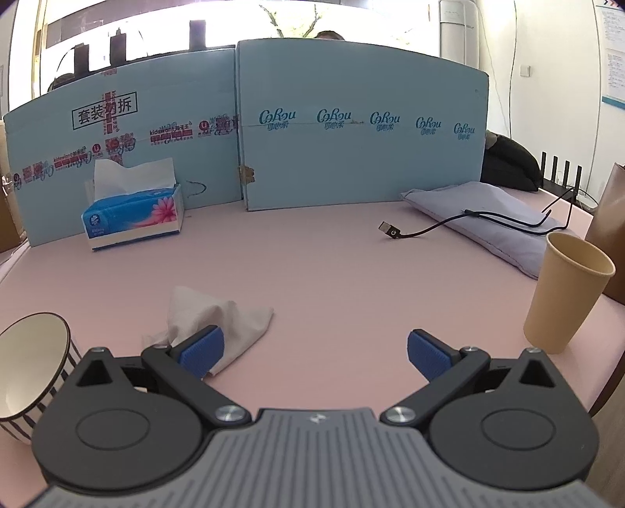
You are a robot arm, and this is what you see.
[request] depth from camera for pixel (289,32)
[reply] Close to 1.840 meters.
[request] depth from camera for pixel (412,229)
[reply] Close to 0.407 meters.
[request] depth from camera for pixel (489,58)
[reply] Close to 1.422 meters.
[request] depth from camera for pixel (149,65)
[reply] Close to 0.337 meters.
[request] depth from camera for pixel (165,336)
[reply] Close to 0.220 meters.
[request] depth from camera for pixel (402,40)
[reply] Close to 1.647 meters.
